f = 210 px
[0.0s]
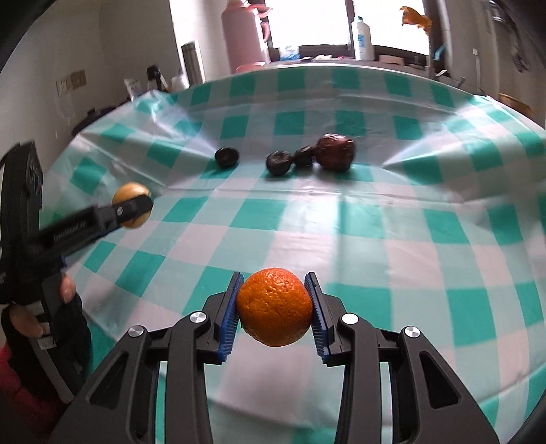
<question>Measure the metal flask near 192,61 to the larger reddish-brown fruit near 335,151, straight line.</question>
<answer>25.4 inches</answer>
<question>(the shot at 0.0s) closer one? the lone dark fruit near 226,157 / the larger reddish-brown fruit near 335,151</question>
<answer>the larger reddish-brown fruit</answer>
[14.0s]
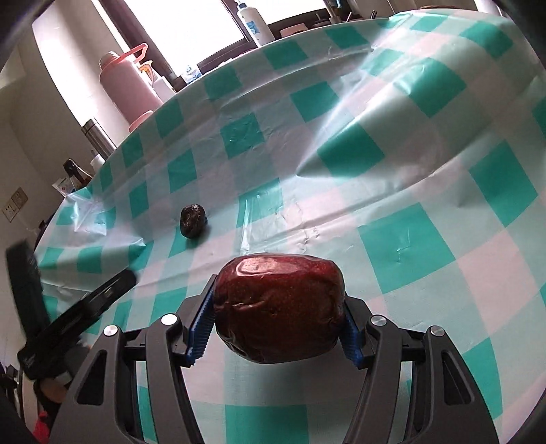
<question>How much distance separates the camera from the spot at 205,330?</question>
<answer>3.3 inches</answer>
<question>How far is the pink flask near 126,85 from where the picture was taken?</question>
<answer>15.7 inches</answer>
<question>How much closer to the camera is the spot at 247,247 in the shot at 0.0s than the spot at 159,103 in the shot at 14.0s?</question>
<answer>11.1 inches</answer>
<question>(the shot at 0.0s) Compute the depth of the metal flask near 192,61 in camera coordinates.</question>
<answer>20.5 inches</answer>
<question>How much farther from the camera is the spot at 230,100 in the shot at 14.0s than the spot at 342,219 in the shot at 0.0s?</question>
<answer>2.0 inches</answer>
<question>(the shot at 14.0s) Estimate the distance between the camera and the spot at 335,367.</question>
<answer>3.8 inches</answer>
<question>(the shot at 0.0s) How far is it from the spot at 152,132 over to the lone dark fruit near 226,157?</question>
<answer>6.8 inches</answer>
